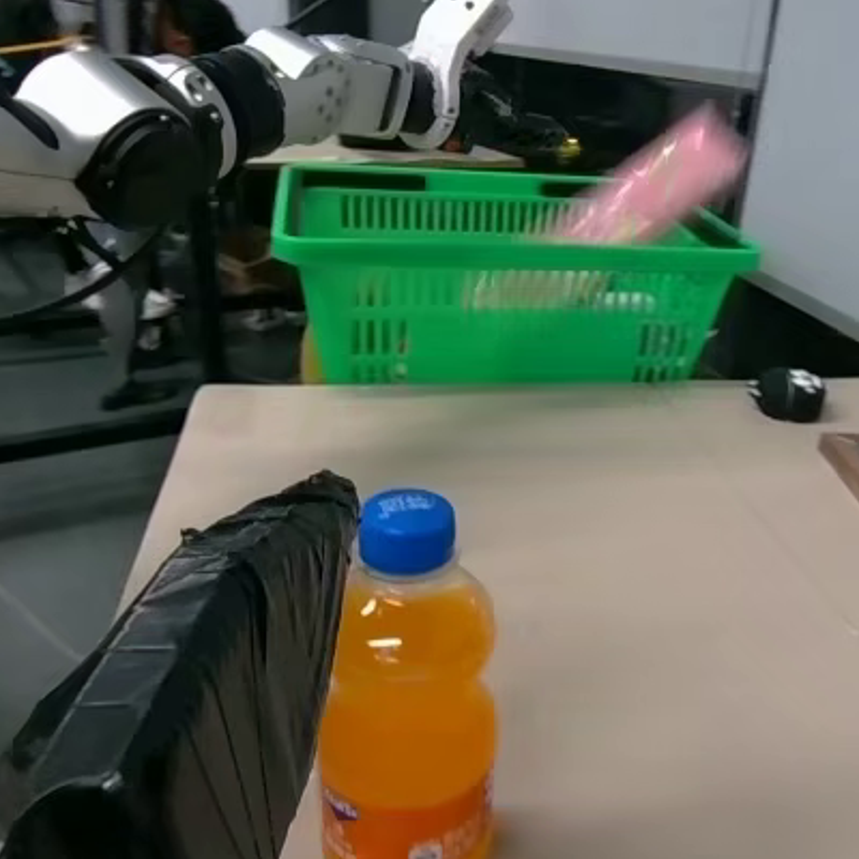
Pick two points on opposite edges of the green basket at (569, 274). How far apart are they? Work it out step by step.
True span ~ 33.4 cm
Edge pixels: (301, 274), (735, 274)
Span in pixels = 735 - 301 = 434 px
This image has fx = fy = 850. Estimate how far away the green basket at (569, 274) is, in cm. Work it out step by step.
Depth = focal length * true span / span in pixels = 850 * 33.4 / 434 = 65.4 cm
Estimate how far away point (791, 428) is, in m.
0.633
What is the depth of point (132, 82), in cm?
37.8
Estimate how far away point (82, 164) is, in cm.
36.6
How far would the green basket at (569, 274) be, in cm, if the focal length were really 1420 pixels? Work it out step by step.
Depth = focal length * true span / span in pixels = 1420 * 33.4 / 434 = 109.3 cm
